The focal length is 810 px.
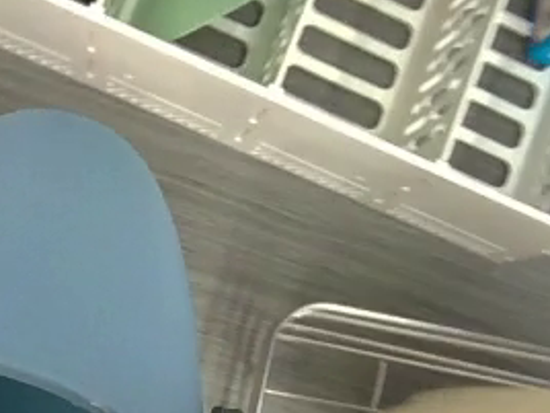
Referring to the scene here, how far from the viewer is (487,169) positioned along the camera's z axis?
46.1 cm

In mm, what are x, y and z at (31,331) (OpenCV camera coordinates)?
(-32, 16, 103)

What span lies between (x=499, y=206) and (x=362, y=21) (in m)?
0.140

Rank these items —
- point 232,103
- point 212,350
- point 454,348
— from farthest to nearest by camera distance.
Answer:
point 454,348
point 212,350
point 232,103

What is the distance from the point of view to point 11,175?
0.138 metres

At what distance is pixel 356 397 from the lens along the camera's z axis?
0.427 m

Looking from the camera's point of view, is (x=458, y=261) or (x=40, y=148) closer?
(x=40, y=148)

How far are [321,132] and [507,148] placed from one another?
0.490 ft

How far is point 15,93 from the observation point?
0.410 meters

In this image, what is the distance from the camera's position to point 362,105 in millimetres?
449

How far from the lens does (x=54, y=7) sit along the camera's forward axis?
33.5 cm

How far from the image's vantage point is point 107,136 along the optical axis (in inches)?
6.70

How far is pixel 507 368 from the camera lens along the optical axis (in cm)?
45.0

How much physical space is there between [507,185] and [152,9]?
214 mm

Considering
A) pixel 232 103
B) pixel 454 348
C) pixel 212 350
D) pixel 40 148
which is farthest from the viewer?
pixel 454 348

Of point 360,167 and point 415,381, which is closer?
point 360,167

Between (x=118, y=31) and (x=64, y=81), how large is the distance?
90mm

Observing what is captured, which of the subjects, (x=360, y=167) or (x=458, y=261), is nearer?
(x=360, y=167)

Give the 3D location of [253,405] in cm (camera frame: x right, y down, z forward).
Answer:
(-1.1, 10.4, 41.4)

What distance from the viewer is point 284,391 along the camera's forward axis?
41.8cm

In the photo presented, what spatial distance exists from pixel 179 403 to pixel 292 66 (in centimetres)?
34.2

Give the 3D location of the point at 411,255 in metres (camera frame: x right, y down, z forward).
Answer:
(0.074, 0.028, 0.446)

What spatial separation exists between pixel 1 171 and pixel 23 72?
0.291 meters
